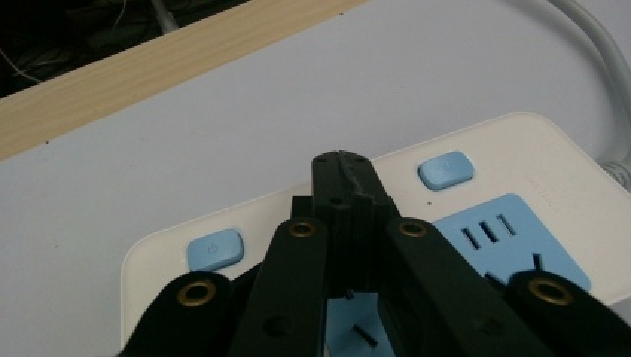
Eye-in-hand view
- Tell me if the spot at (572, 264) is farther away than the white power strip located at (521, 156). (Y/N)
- N.
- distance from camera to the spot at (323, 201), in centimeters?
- ~8.0cm.
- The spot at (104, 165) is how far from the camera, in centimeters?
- ~16.8cm.
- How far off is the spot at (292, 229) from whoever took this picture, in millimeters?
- ~71mm.
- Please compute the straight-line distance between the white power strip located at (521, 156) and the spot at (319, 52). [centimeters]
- ~13.3cm.
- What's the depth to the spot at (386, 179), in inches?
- ~4.5in.
